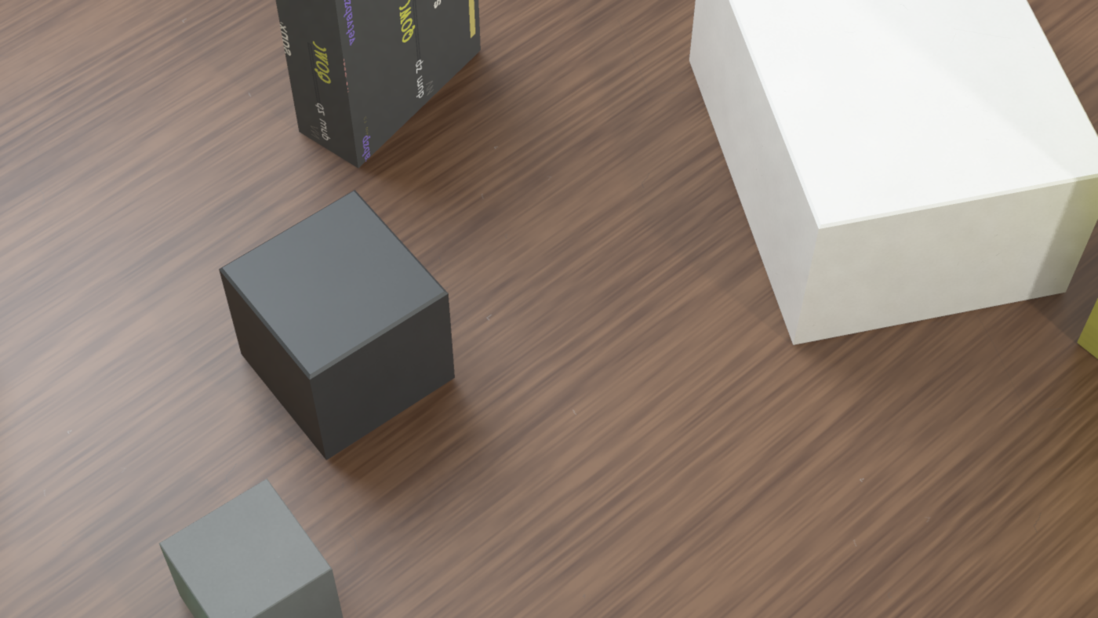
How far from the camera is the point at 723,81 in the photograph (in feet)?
1.868

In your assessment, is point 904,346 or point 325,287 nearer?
point 325,287

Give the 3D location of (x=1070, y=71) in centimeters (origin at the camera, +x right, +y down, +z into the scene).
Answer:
(18.2, -8.3, 60.9)

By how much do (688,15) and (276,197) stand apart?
0.162 m

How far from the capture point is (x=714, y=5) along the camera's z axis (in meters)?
0.562

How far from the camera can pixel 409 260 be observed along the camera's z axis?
1.656ft

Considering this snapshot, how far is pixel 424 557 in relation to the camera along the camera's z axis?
504 millimetres

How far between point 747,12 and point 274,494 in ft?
0.679

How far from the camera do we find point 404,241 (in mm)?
567

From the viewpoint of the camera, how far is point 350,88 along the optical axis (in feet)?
1.808

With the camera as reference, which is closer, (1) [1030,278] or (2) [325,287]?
(2) [325,287]

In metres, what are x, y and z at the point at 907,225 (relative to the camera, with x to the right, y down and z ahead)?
(0.103, -0.024, 0.503)

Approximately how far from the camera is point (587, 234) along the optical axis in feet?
1.867

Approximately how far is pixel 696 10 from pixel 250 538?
23.8cm

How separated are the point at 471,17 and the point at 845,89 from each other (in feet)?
0.459

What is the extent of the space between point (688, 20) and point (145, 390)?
0.232 metres

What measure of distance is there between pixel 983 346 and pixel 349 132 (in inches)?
8.40

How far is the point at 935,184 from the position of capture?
1.649 feet

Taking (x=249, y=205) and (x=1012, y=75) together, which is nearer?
(x=1012, y=75)

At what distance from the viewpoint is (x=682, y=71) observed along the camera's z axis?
60.9 cm

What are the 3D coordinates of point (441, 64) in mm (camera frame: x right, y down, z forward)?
(-37, -83, 594)
